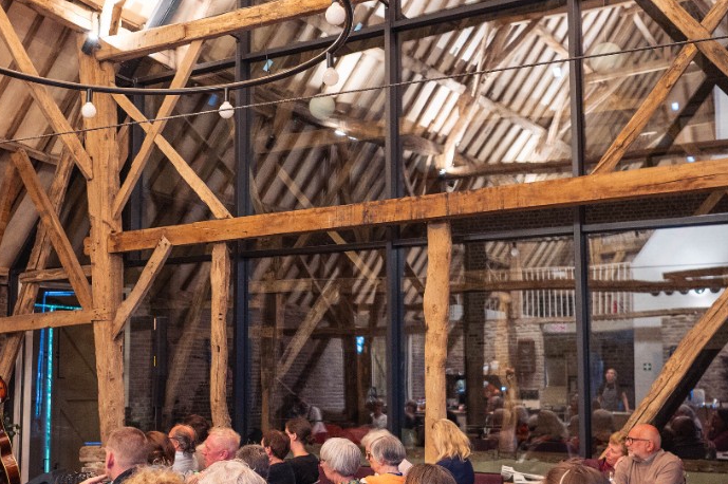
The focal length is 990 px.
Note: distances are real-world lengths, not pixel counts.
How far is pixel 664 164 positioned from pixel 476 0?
244 centimetres

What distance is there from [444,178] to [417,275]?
958mm

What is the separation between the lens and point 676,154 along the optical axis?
8.77 metres

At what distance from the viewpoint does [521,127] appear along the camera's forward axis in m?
9.45

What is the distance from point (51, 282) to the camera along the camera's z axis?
471 inches

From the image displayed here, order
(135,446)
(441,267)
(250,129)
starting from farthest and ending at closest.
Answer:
(250,129) → (441,267) → (135,446)

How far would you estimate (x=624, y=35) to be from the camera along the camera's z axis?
917 centimetres

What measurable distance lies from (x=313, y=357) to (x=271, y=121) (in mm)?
2587

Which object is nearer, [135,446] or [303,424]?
[135,446]

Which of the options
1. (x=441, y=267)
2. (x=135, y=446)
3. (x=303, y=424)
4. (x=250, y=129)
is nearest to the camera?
(x=135, y=446)

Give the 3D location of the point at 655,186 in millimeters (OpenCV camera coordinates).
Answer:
(2282, -429, 8216)

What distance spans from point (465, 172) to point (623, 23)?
6.13ft

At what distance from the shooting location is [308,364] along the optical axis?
33.1 feet

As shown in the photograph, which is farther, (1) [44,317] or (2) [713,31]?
(1) [44,317]

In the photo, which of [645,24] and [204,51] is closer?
[645,24]

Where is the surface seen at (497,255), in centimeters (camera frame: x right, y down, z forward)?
(120, 13, 930)

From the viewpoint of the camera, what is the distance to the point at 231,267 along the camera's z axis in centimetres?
1038

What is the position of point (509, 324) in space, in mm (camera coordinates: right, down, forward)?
(1302, 755, 9162)

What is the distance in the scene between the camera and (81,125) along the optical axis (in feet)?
37.4

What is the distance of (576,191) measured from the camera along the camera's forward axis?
333 inches

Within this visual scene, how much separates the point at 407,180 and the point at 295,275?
153 centimetres

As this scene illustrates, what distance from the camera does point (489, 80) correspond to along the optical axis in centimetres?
978

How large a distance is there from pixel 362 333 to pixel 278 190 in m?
1.81
